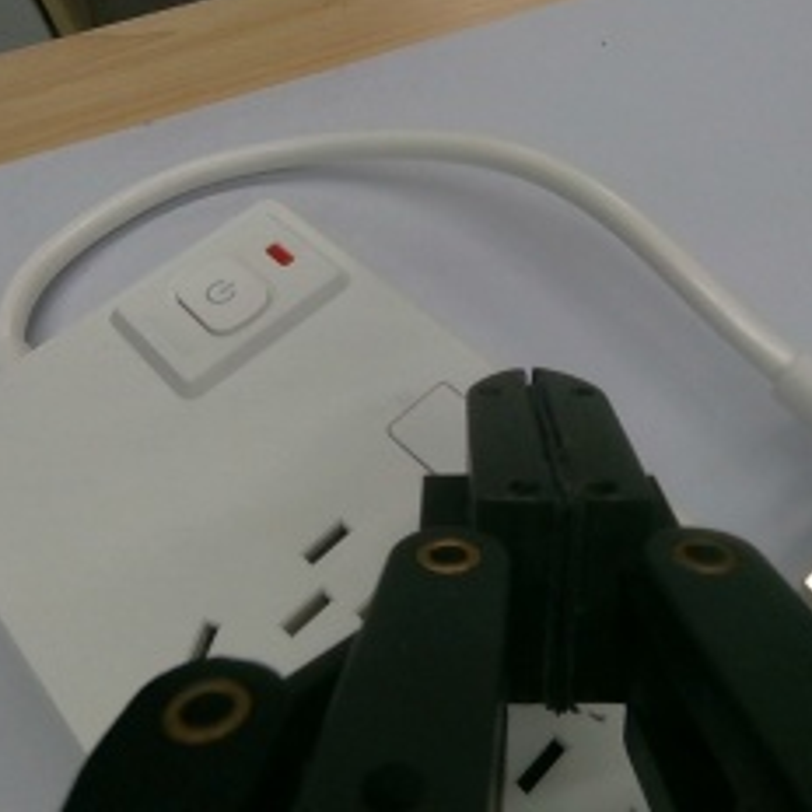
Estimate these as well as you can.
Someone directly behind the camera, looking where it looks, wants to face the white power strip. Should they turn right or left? Left
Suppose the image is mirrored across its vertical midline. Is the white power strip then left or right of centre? Right
